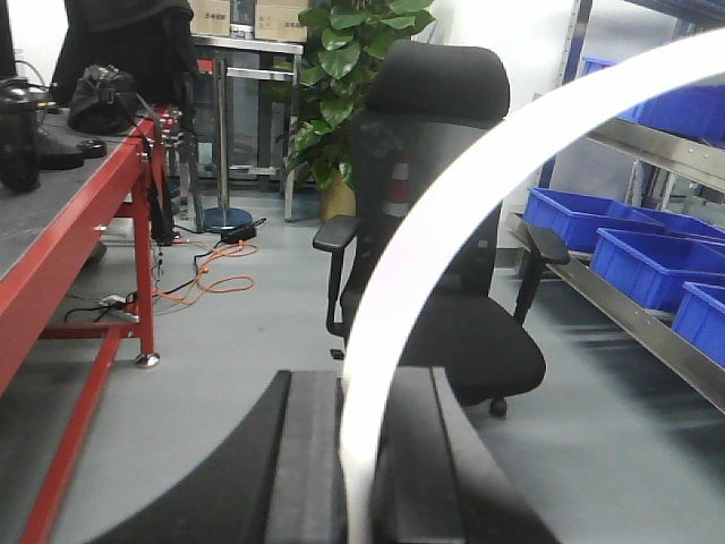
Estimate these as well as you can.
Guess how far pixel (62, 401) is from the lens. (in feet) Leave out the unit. 5.6
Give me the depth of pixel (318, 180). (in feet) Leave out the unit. 9.9
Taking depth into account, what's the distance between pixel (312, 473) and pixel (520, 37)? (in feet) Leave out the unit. 8.5
